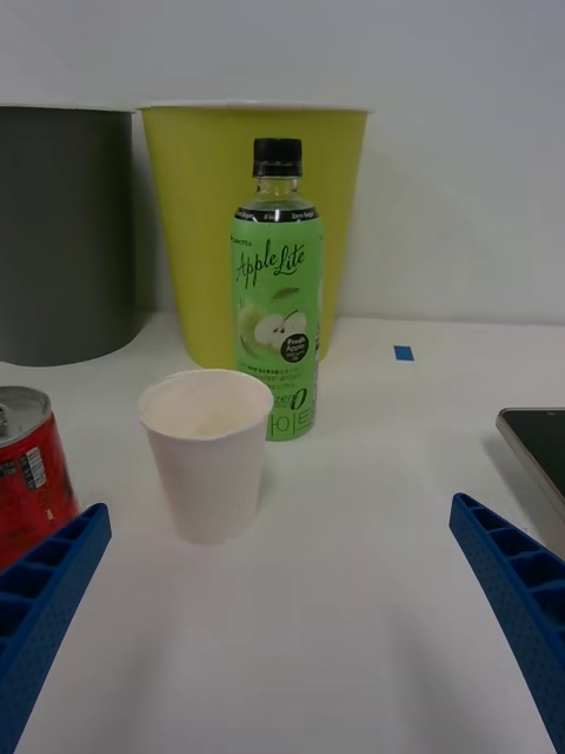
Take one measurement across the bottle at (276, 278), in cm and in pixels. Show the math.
Actual span ≈ 20.3 cm
Edge pixels: (276, 138), (276, 440)
Apparent span = 440 − 138 = 302 px
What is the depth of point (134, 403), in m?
0.40
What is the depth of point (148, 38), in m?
0.46
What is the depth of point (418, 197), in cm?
52.0
